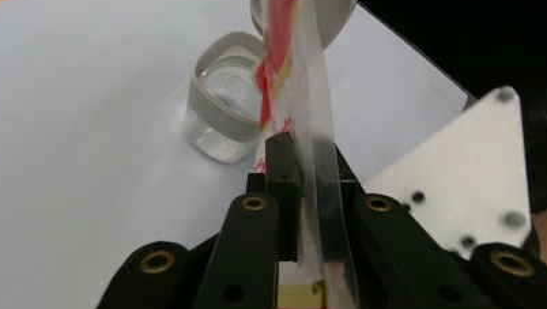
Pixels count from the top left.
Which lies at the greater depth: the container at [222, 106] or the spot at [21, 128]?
The spot at [21, 128].
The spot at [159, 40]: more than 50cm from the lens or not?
No.
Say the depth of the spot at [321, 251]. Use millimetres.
79mm.
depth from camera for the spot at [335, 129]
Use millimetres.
366mm.
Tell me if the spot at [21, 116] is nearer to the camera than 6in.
No.
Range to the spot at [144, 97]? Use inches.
11.9in.
